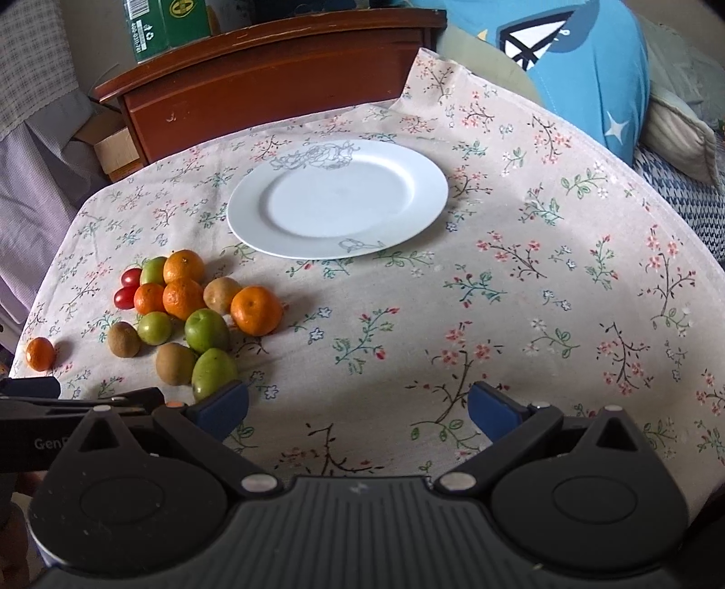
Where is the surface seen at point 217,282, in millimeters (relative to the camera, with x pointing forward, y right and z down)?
(217, -96, -16)

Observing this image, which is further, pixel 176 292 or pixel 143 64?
pixel 143 64

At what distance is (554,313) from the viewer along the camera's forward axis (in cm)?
20.3

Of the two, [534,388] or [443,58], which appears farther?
[443,58]

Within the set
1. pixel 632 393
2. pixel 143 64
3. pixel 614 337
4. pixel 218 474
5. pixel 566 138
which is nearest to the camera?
pixel 218 474

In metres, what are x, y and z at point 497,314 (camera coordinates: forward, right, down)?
(0.208, 0.091, 0.006)

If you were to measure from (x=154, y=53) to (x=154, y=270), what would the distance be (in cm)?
31.7

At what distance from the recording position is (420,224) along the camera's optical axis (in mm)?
253

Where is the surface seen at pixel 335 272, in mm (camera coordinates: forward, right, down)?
(247, -16, -24)

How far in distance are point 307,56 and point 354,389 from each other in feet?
1.385

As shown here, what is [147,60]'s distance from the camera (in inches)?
11.37

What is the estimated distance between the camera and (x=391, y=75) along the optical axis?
40.4 centimetres

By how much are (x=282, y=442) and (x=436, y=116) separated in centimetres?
43.7

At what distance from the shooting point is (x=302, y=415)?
177 mm

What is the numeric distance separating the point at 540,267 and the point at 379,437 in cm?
17.5

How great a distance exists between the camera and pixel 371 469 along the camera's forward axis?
0.154 meters

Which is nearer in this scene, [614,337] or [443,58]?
[614,337]

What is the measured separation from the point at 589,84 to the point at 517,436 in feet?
0.920

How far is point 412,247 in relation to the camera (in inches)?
10.18

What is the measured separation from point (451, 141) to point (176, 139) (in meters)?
0.382

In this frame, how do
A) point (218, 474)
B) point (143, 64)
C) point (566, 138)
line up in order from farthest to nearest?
point (143, 64), point (566, 138), point (218, 474)

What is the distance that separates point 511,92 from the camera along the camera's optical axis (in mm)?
264

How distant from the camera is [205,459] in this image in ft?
0.203
